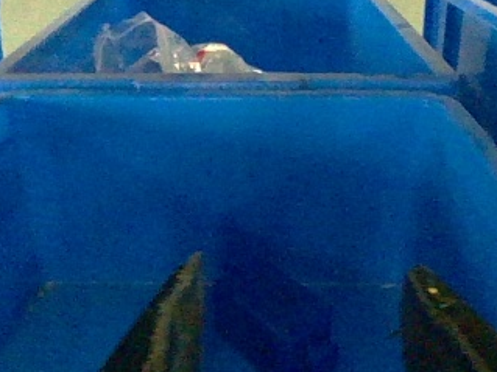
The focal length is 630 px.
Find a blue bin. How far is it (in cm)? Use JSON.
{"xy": [329, 19], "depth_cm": 86.7}
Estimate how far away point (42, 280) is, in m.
0.479
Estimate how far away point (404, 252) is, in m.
0.454
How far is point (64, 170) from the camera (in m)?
0.449
